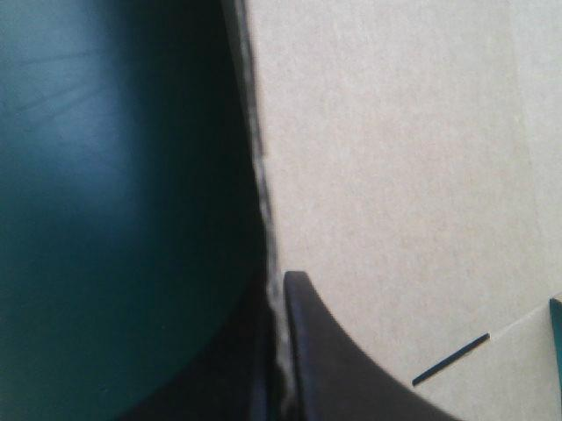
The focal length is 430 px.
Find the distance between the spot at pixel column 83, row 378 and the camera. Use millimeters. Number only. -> 159
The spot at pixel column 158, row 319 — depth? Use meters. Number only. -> 0.168
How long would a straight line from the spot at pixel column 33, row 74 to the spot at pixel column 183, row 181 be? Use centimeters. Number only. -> 6.1
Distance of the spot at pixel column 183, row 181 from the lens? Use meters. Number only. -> 0.169
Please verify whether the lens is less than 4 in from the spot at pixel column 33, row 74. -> Nope.
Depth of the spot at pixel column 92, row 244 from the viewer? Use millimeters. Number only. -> 157
